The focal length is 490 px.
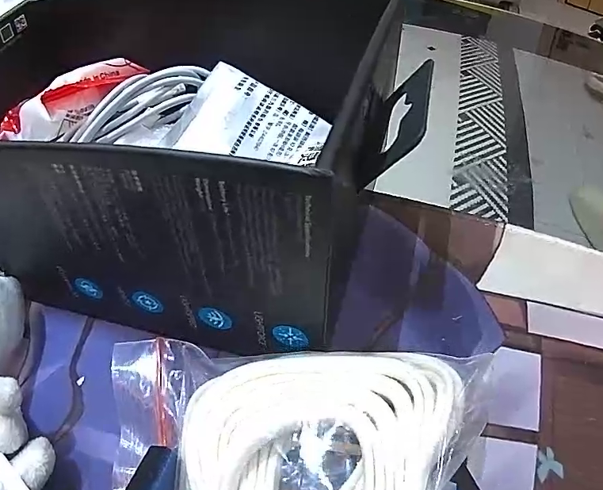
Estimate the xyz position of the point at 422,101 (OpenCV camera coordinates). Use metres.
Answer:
(0.034, -0.042, 0.135)

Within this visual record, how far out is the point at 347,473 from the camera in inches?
3.76

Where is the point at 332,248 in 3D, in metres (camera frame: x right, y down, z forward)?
(0.006, 0.001, 0.098)

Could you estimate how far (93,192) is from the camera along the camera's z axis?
0.339 feet

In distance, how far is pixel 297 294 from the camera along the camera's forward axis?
11.1 centimetres

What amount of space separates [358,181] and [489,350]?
0.068 metres

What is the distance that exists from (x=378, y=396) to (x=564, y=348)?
0.080 m

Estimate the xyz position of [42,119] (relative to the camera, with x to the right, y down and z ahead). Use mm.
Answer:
(-103, -55, 173)

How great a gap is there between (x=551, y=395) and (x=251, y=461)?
0.095 metres

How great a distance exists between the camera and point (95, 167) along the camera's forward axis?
97 millimetres

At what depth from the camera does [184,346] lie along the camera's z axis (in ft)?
0.446

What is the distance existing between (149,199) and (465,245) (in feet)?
0.385

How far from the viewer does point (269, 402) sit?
0.108 m

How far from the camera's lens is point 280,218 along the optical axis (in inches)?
3.71

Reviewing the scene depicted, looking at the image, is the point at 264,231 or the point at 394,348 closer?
the point at 264,231

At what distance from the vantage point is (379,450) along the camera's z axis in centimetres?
9.6

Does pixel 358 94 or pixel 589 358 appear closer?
pixel 358 94

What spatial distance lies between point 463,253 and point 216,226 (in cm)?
10.3

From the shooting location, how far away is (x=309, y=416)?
0.339 feet

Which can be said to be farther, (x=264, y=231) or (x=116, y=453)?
(x=116, y=453)

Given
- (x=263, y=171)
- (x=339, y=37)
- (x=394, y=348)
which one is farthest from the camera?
(x=339, y=37)

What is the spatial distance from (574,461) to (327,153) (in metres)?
0.112

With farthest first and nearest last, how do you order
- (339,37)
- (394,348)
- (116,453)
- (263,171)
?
1. (339,37)
2. (394,348)
3. (116,453)
4. (263,171)
